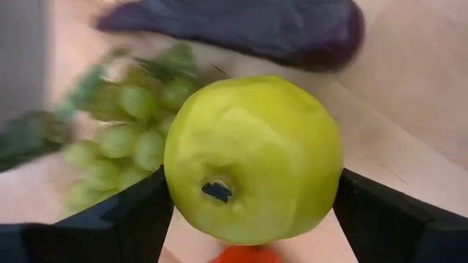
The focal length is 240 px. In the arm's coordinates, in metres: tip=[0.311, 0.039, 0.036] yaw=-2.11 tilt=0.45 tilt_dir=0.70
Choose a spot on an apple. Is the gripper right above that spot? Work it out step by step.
Apple: pixel (251, 158)
Going straight down, the gripper lands at: (254, 173)
Error right in the picture ≈ 0.010 m
Error up in the picture ≈ 0.018 m
Picture right, in the arm's axes = (cos(yaw), sin(yaw)) = (cos(-2.11), sin(-2.11)) = (-0.513, -0.858)
Picture up, in the arm's axes = (-sin(yaw), cos(yaw)) = (0.858, -0.513)
Move = error right · picture right + error up · picture up = 0.010 · (-0.513, -0.858) + 0.018 · (0.858, -0.513) = (0.010, -0.018) m
Target = tip + move = (0.311, 0.039) + (0.010, -0.018) = (0.321, 0.021) m
Distance to move = √(0.010² + (-0.018)²) = 0.021 m
Lined up (within 0.02 m)? 0.021 ≥ 0.02, so no
